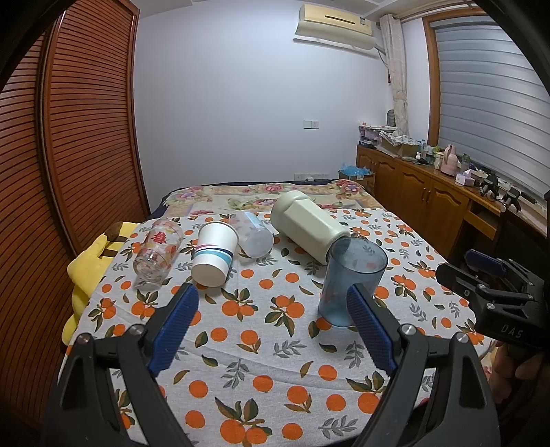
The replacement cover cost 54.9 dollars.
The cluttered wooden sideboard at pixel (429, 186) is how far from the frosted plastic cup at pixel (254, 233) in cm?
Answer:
152.7 cm
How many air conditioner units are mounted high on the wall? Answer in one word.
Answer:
One
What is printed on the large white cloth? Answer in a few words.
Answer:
Orange fruits and leaves
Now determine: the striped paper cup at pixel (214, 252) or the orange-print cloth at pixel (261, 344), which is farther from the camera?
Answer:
the striped paper cup
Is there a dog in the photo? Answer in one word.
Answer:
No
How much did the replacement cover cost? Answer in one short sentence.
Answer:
The replacement cover cost 54.9 dollars.
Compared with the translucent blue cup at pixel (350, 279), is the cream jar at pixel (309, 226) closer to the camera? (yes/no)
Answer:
no
